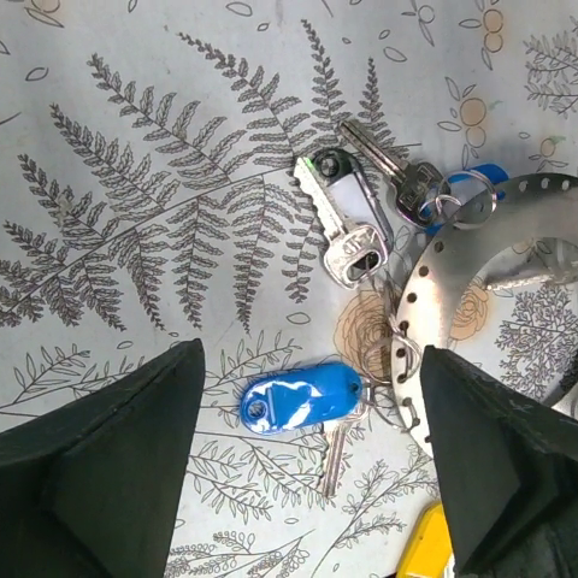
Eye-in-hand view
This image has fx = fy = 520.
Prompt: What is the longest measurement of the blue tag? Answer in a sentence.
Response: That's around 5.0 centimeters.

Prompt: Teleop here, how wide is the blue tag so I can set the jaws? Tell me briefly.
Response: roughly 2.3 centimeters

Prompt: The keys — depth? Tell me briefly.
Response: Roughly 19.5 centimeters from the viewpoint.

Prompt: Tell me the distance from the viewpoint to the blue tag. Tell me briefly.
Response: Looks like 19.8 centimeters.

